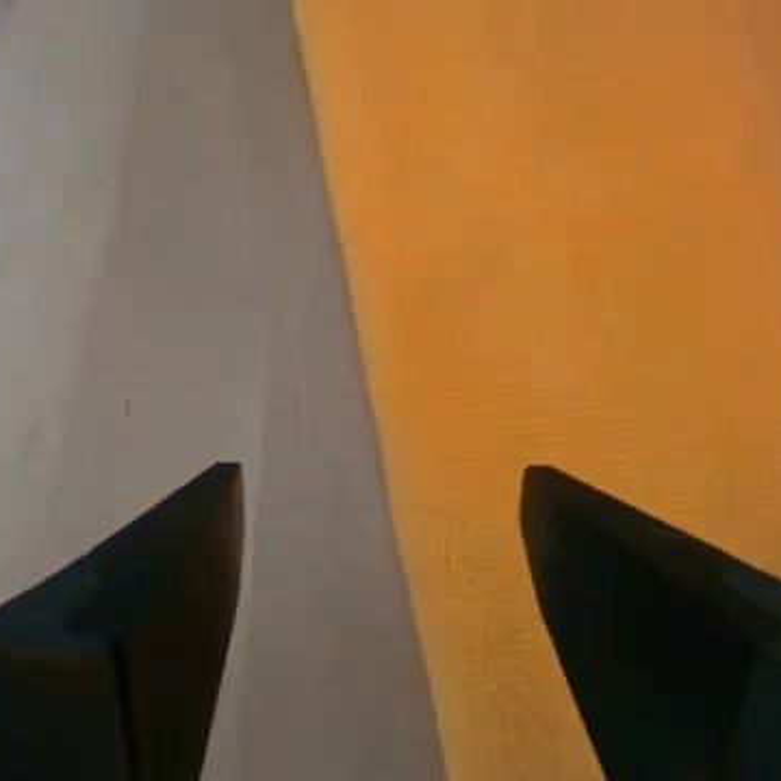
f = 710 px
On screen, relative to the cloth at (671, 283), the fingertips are lower.
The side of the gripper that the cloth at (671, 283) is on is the right.
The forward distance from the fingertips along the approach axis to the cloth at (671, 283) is 0.069 meters.
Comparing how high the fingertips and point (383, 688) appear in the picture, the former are higher.
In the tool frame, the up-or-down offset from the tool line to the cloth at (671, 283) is 0.022 meters up.
